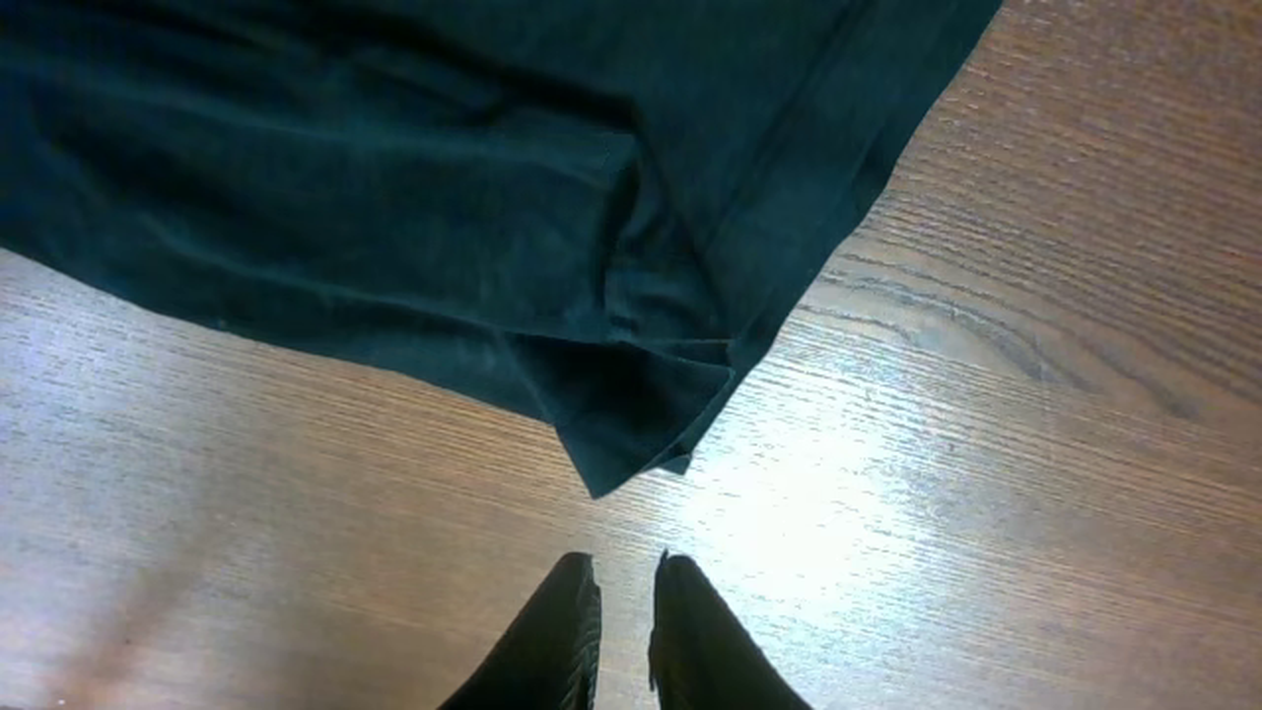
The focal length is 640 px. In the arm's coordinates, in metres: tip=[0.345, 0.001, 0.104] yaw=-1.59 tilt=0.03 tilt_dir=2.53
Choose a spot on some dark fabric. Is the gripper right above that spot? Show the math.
Dark fabric: at (509, 198)
Where the gripper would land: (632, 312)
Error right in the image ~ -0.036 m
Error up in the image ~ 0.033 m
Image right, in the arm's axes = (cos(yaw), sin(yaw)) = (cos(-1.59), sin(-1.59)) = (-0.019, -1.000)
Image up, in the arm's axes = (-sin(yaw), cos(yaw)) = (1.000, -0.019)
Move = error right * image right + error up * image up = -0.036 * (-0.019, -1.000) + 0.033 * (1.000, -0.019) = (0.034, 0.035) m
New position = tip + move = (0.345, 0.001) + (0.034, 0.035) = (0.379, 0.036) m
Distance to move = sqrt(0.034**2 + 0.035**2) = 0.049 m
Lined up (within 0.02 m)? 0.049 >= 0.02, so no
